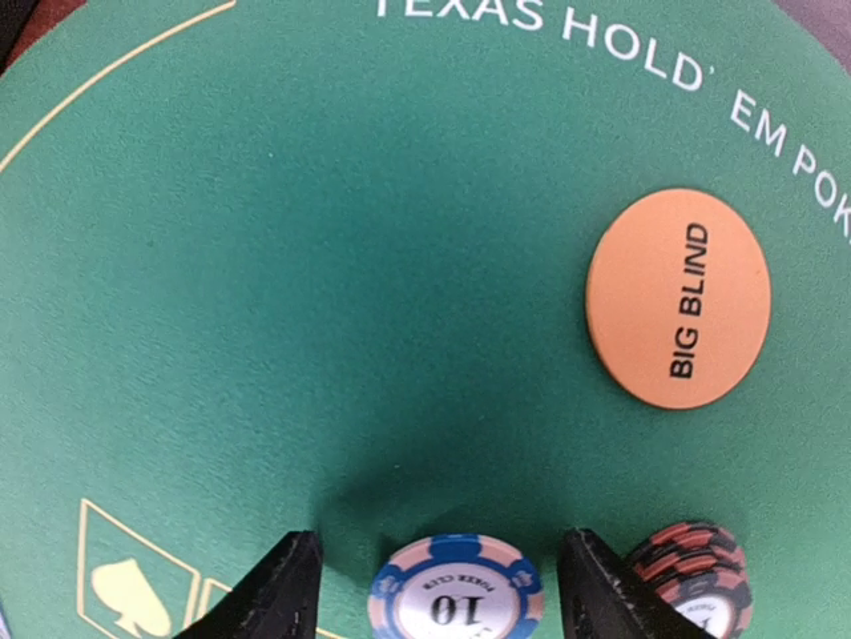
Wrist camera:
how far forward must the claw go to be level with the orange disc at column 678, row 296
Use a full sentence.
The forward offset of the orange disc at column 678, row 296 from the gripper's fingertips along the approach axis is 2.2cm.
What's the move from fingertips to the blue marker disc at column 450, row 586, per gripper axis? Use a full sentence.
To bring the fingertips to the blue marker disc at column 450, row 586, the gripper must move 0.2cm to the right, 0.0cm down and 0.8cm back.
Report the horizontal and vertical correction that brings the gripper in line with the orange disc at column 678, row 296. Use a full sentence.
In the plane perpendicular to the gripper's axis, the tool must move to align with the orange disc at column 678, row 296 by 5.3cm to the right and 5.5cm up.
